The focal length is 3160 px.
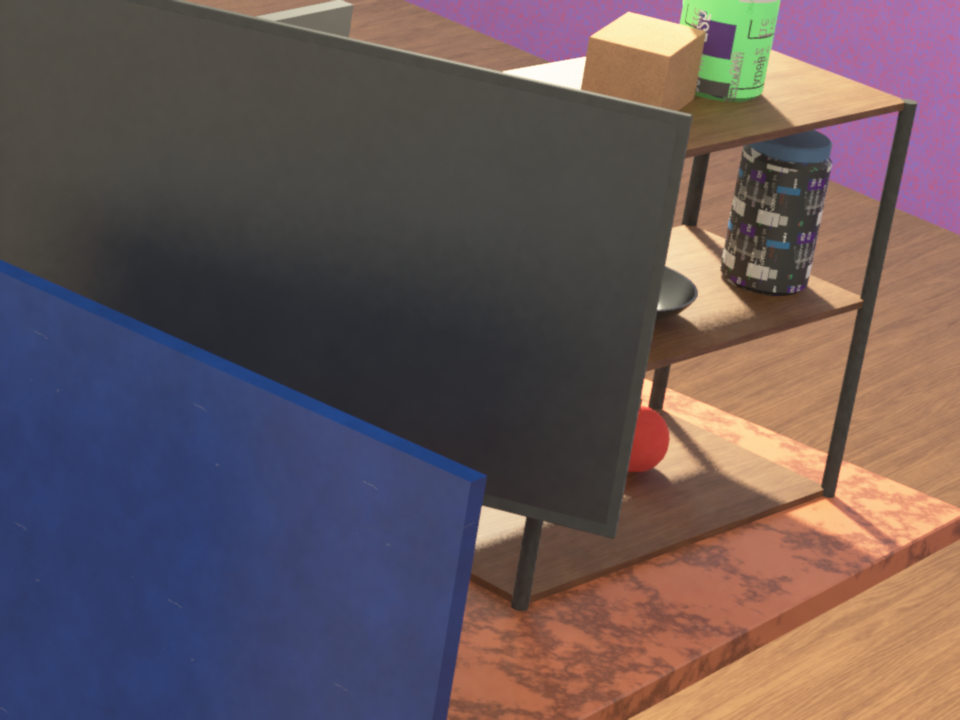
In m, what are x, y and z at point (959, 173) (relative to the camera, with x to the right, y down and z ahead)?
(0.972, -0.378, 6.397)

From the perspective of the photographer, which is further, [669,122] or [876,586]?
[876,586]

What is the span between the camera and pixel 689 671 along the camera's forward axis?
2753 mm

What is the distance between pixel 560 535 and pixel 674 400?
1.356ft

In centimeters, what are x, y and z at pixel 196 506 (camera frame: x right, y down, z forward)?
(-22.4, 11.6, 249.7)

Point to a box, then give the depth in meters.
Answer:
(644, 61), 2.768 meters

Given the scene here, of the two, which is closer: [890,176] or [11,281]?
[11,281]

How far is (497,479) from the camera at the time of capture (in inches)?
105.26

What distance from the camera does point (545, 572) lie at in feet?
9.351

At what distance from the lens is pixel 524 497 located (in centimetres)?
267.2

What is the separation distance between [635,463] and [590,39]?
47.9 cm

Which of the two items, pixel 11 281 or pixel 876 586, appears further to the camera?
pixel 876 586

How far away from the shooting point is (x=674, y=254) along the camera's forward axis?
3.092m

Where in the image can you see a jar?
(777, 213)

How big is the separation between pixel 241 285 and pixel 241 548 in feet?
0.957

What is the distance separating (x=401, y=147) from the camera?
8.527ft

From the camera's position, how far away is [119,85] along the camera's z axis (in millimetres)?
2649

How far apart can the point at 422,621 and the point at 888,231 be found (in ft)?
2.749

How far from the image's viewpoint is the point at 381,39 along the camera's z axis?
710.6 centimetres
